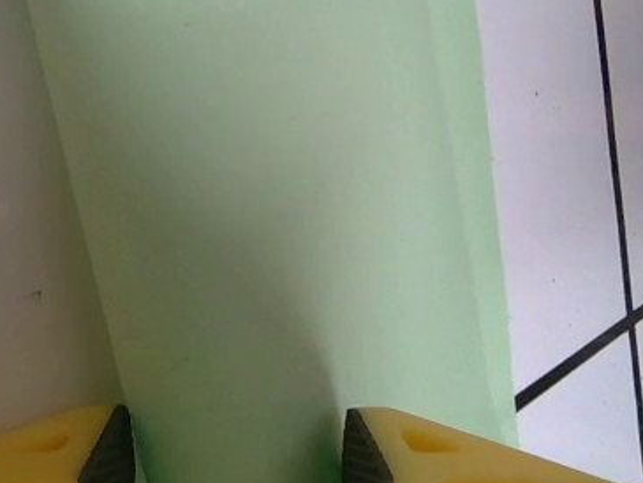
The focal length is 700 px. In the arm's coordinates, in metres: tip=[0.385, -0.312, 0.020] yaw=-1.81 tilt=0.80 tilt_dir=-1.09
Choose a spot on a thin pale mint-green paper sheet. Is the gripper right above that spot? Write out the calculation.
Thin pale mint-green paper sheet: at (243, 57)
Going straight down, the gripper lands at: (217, 429)
Offset right in the image: about 0.004 m
Offset up in the image: about 0.052 m
Image right, in the arm's axes = (cos(yaw), sin(yaw)) = (cos(-1.81), sin(-1.81)) = (-0.237, -0.972)
Image up, in the arm's axes = (-sin(yaw), cos(yaw)) = (0.972, -0.237)
Move = offset right * image right + offset up * image up = 0.004 * (-0.237, -0.972) + 0.052 * (0.972, -0.237) = (0.050, -0.016) m
New position = tip + move = (0.385, -0.312) + (0.050, -0.016) = (0.435, -0.328) m
Length of the move = sqrt(0.050^2 + (-0.016)^2) = 0.052 m
Lined up (within 0.02 m)? 0.052 >= 0.02, so no
